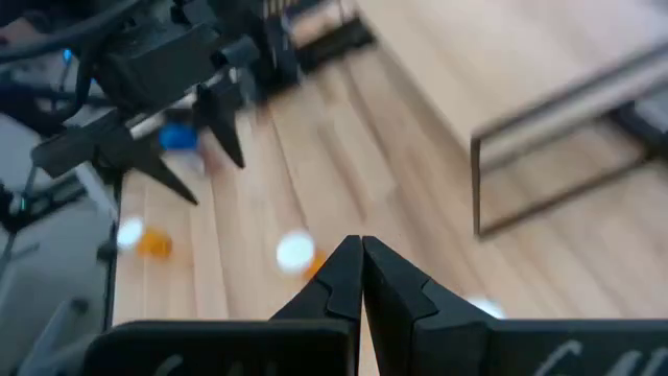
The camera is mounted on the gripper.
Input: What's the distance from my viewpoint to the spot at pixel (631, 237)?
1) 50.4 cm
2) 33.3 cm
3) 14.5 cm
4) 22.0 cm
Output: 2
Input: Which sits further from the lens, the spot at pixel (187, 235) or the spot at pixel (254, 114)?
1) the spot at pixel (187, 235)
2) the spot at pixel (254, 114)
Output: 2
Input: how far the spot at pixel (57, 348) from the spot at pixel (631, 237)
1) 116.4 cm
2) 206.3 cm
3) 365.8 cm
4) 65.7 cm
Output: 2
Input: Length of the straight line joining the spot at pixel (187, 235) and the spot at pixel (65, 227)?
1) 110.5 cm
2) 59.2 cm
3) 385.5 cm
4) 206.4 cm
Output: 4
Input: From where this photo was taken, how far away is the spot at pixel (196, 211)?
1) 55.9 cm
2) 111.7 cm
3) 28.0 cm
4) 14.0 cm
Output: 1
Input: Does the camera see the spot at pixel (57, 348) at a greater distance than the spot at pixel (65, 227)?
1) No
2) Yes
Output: 1
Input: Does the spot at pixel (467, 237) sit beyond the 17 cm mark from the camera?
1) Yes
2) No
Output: 1
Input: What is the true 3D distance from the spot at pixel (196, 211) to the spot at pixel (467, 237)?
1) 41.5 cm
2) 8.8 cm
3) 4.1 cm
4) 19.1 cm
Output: 1
